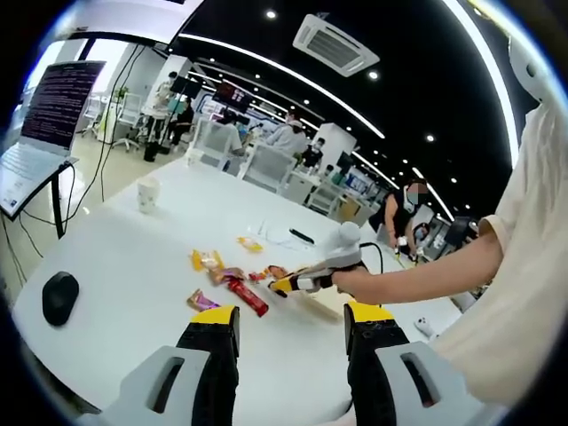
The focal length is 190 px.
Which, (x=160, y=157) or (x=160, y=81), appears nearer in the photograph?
(x=160, y=157)

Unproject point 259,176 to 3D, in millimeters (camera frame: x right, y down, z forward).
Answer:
(-298, -441, 1911)

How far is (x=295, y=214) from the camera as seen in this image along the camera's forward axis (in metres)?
1.07

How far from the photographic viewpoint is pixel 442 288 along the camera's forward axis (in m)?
0.22

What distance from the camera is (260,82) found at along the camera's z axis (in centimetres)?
465.7

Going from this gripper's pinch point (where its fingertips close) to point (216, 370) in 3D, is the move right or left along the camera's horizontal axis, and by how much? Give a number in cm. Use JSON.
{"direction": "left", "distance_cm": 2.5}

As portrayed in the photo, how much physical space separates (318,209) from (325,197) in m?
0.26

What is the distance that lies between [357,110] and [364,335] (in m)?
4.63

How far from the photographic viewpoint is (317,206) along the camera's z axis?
3.36m

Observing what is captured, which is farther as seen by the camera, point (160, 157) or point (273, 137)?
point (160, 157)

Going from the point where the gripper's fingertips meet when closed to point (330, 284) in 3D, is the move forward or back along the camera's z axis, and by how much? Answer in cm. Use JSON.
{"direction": "forward", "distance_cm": 19.5}

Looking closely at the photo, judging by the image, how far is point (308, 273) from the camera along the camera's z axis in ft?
1.14

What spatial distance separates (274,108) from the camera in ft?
17.96

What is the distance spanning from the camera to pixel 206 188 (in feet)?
2.48

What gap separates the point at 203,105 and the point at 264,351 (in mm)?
6708

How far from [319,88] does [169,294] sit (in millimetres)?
4287

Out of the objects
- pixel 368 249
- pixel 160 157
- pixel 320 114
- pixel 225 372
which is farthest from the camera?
pixel 320 114

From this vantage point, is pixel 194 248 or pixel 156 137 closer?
pixel 194 248

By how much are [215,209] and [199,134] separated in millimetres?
1613

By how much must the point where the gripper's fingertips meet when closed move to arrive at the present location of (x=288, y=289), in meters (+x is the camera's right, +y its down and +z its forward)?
(0.004, 0.092, 0.233)

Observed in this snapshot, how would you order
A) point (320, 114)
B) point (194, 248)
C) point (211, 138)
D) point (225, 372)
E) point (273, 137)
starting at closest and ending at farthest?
point (225, 372)
point (194, 248)
point (211, 138)
point (273, 137)
point (320, 114)

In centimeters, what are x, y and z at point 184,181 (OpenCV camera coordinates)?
(-43.9, -15.6, 69.7)

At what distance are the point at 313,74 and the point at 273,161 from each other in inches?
112.06

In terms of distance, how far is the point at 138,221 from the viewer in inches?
14.29

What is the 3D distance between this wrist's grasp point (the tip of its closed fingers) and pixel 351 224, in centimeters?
22.2

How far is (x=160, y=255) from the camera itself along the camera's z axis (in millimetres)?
330

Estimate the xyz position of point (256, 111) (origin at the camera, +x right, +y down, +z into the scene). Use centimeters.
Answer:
(-108.2, -360.8, 553.9)
